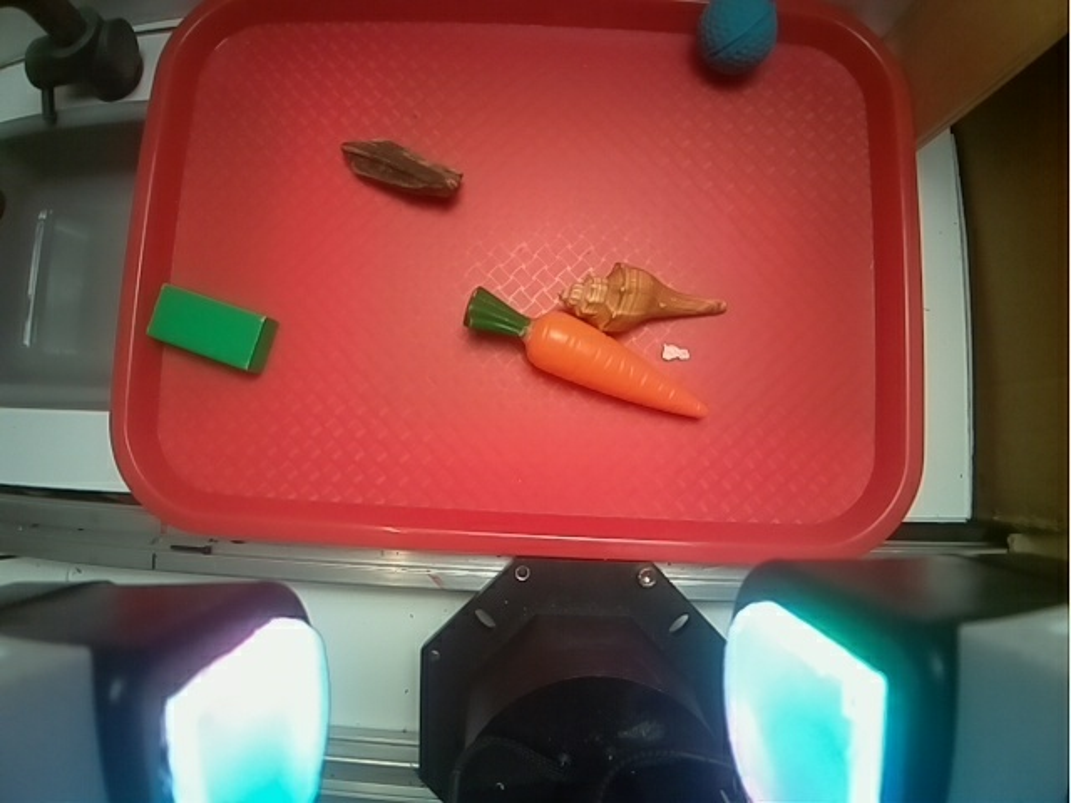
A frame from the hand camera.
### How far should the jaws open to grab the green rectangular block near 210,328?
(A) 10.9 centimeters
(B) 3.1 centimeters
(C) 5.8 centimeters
(B) 3.1 centimeters

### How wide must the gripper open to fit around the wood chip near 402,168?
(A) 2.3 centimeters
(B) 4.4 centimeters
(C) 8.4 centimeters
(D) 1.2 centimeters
(A) 2.3 centimeters

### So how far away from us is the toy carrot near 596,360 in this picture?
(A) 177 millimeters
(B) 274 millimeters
(B) 274 millimeters

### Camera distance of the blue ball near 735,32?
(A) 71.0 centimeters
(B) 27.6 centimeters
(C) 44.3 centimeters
(B) 27.6 centimeters

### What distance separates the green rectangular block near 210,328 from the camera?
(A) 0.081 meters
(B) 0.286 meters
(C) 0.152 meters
(B) 0.286 meters

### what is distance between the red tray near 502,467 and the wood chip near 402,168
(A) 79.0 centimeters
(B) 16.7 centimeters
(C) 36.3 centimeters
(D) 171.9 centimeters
(B) 16.7 centimeters

